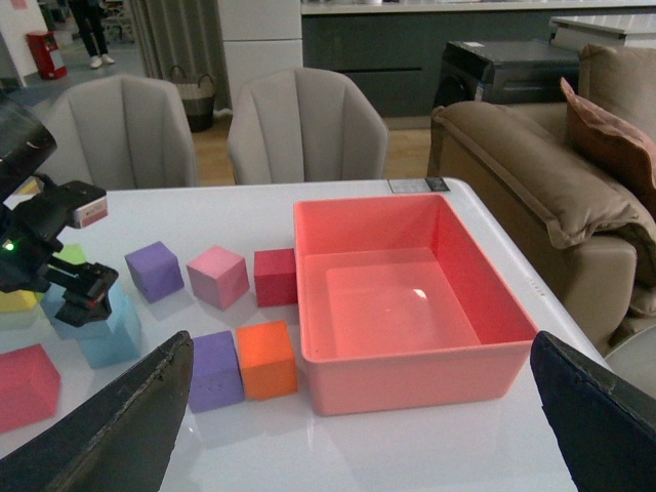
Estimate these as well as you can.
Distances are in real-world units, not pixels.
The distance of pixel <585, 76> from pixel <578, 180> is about 0.766 m.
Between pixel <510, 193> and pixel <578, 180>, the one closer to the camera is pixel <578, 180>.
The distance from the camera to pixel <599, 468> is 0.078 m.
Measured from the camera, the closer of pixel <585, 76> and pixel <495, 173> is pixel <495, 173>.
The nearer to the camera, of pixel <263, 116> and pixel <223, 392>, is pixel <223, 392>.
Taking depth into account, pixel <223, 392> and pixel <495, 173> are 1.129 m apart.
